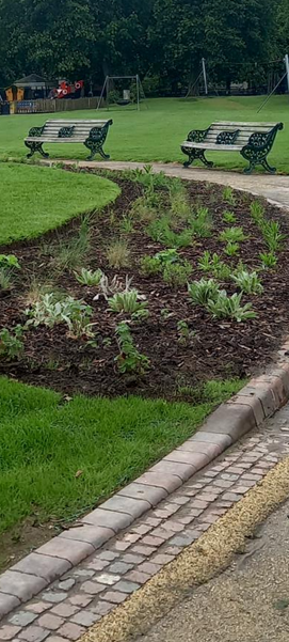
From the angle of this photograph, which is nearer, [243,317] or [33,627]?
[33,627]

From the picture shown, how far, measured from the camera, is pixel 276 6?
62.9 metres

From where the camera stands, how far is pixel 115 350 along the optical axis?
6.21m

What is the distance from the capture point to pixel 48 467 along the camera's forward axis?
453cm

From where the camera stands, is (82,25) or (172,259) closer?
(172,259)

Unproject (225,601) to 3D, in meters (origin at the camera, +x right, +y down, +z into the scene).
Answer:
(0.29, 0.99, 3.58)

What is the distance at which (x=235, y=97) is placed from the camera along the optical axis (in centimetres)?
5787

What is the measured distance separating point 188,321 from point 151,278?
144 cm

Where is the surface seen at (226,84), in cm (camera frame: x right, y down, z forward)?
(580, -1656, 6630)

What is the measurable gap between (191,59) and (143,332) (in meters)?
57.4

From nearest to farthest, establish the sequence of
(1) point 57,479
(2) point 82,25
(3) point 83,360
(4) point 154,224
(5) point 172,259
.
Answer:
(1) point 57,479 → (3) point 83,360 → (5) point 172,259 → (4) point 154,224 → (2) point 82,25

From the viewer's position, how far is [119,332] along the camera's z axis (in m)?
6.10

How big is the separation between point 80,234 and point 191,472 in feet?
18.3

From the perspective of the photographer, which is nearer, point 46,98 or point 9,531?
point 9,531

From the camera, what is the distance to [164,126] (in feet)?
116

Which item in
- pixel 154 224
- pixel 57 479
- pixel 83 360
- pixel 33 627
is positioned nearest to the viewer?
pixel 33 627

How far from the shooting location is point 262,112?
149 feet

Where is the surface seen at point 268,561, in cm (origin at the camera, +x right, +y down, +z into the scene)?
(48, 92, 388)

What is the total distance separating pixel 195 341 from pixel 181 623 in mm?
3107

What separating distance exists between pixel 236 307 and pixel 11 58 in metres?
57.7

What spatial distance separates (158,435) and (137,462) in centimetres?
34

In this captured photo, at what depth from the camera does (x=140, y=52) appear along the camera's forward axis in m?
63.4

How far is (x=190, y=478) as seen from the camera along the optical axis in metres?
4.66
